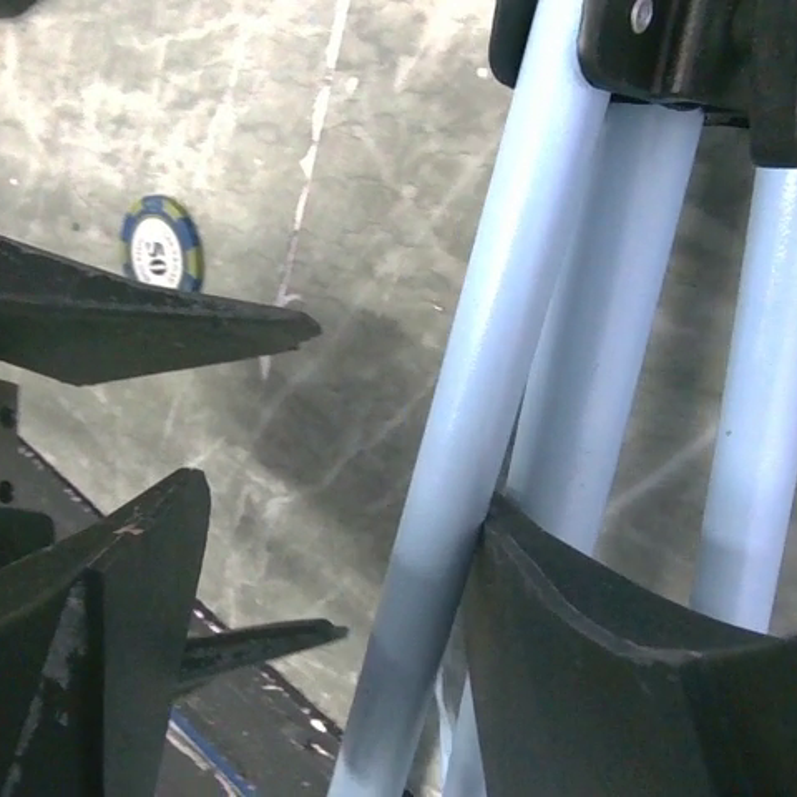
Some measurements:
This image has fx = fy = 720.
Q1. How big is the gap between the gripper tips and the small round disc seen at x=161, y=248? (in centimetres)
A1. About 12.5 centimetres from the small round disc seen at x=161, y=248.

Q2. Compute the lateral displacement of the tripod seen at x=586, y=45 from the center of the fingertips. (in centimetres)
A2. 3.6 centimetres right, more or less.

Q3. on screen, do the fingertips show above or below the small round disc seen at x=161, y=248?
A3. The fingertips appear below the small round disc seen at x=161, y=248 in the picture.

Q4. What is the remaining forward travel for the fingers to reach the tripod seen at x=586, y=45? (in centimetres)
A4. Something like 1.4 centimetres.

